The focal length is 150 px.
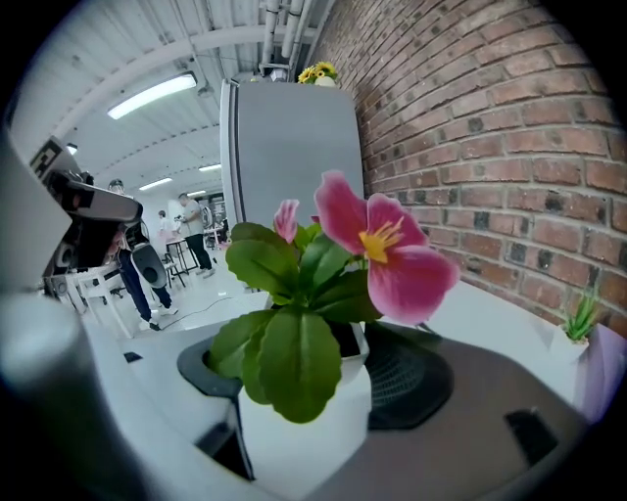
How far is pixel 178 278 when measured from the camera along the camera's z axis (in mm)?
2325

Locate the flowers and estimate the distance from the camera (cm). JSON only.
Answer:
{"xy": [377, 239], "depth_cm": 6.8}

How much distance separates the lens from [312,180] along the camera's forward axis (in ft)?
1.739

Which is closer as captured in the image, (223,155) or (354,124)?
(223,155)

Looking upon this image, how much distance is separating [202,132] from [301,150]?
11.636ft

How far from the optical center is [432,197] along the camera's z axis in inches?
14.54

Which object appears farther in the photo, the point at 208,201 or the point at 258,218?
the point at 208,201

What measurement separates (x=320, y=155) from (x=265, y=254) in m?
0.571

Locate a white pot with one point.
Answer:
(303, 430)

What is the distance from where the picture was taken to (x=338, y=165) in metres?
0.545

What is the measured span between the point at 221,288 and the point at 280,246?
7.870 feet

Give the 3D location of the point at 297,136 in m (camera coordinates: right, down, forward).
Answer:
(-0.062, -0.416, 0.477)

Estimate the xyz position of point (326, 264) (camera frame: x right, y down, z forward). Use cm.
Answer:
(0.7, 0.9, 7.6)

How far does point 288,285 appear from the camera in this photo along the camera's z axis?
3.11 inches

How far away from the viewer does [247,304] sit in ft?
1.122

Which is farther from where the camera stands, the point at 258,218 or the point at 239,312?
the point at 258,218

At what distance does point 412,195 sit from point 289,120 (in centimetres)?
52.6

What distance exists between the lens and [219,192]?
402.4cm

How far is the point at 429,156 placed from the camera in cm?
33.9
